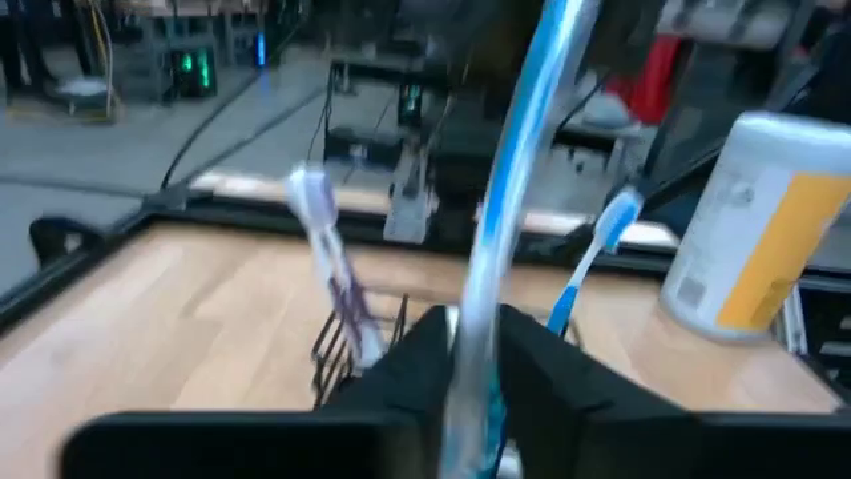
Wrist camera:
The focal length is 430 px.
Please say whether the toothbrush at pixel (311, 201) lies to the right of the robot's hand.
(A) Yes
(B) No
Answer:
B
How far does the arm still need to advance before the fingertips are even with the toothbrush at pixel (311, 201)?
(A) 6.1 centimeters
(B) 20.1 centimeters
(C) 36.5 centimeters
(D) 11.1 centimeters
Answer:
D
